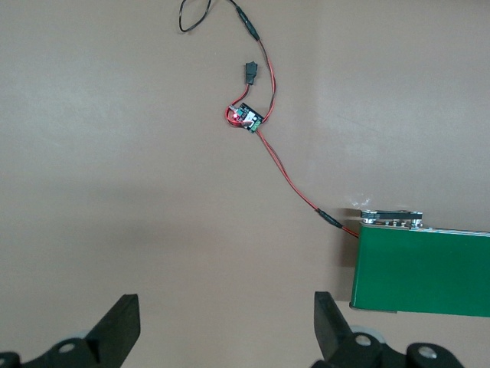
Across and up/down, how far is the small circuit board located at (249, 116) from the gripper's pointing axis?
right 13mm, up 157mm

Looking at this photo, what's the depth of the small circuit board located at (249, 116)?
~543mm

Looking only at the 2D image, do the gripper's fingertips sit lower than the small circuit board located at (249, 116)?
yes

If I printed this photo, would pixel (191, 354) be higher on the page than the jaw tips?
no

